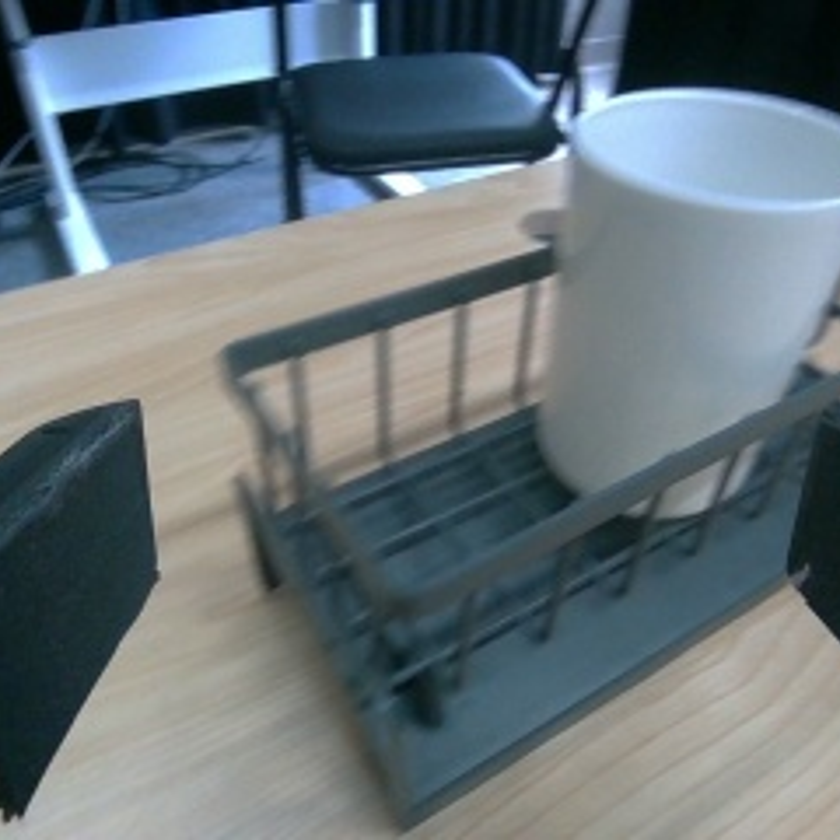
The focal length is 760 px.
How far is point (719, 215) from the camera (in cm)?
15.7
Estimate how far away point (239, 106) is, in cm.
208.2
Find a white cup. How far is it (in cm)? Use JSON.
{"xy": [691, 295], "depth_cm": 17.2}
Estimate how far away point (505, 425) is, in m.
0.263
